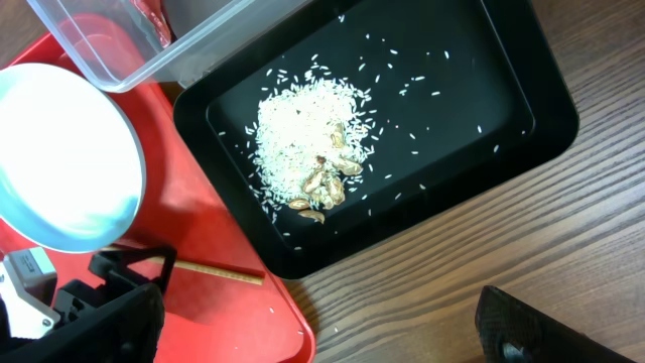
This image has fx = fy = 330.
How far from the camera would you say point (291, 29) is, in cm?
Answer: Roughly 25.7 cm
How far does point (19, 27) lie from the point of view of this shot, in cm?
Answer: Roughly 30.6 cm
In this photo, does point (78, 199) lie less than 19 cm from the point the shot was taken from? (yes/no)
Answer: No
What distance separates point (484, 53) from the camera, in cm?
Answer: Roughly 26.0 cm
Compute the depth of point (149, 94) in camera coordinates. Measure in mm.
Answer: Roughly 304 mm
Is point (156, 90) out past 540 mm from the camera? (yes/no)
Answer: No
